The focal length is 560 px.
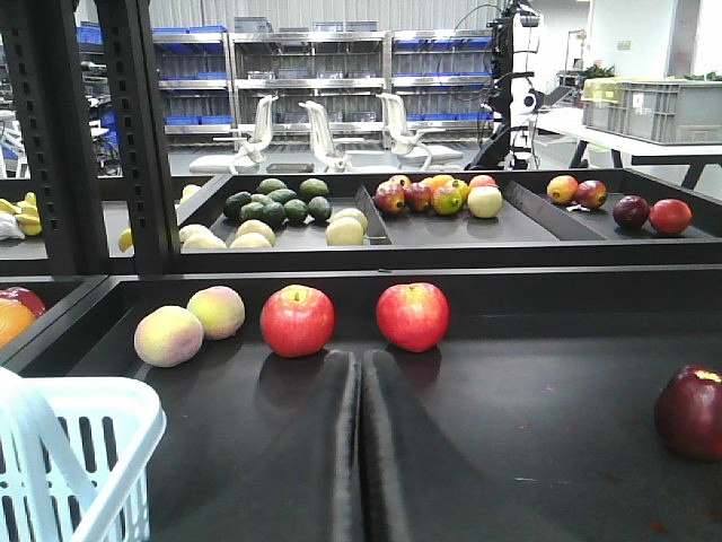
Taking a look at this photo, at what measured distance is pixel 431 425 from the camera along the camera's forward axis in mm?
87

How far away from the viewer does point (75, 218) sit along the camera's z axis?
86.3 cm

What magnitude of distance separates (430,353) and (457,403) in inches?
4.72

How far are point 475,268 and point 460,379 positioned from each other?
1.010ft

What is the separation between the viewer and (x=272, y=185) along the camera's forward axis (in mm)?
1559

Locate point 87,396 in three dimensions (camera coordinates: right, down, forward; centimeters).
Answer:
(-19.1, 10.2, 40.0)

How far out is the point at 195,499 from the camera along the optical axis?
505 millimetres

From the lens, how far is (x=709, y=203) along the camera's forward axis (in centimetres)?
125.2

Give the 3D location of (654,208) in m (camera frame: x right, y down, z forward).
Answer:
(0.655, -0.099, 1.234)

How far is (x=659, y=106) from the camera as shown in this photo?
2.122 m

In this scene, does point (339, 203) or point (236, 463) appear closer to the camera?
point (236, 463)

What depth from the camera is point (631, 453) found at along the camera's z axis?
21.60 inches

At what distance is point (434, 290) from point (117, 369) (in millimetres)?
422

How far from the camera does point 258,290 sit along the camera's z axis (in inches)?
33.00

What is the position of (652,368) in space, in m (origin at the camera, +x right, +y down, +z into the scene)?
(0.370, 0.144, 0.702)

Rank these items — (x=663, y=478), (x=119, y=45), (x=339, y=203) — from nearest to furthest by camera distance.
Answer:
(x=663, y=478)
(x=119, y=45)
(x=339, y=203)

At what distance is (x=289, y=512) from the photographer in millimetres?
63

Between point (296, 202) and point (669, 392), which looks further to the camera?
point (296, 202)

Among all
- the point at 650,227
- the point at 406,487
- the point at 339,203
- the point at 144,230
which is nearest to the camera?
the point at 406,487

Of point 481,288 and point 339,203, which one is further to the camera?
point 339,203

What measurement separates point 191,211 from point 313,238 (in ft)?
0.890

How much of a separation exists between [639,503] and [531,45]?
2061 mm

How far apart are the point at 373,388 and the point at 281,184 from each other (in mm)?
1495
